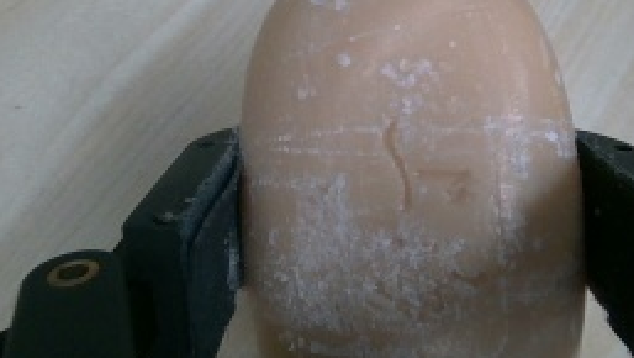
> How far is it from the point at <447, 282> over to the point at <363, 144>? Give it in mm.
Roughly 21 mm.
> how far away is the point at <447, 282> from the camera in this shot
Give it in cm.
It's about 7.1 cm away.
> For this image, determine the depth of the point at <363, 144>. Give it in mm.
The point at <363, 144> sits about 71 mm away.
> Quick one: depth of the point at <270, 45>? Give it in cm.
About 7.8 cm from the camera.
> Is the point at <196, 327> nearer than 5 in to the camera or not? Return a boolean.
True
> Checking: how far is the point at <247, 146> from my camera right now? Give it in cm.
Somewhere near 7.9 cm.
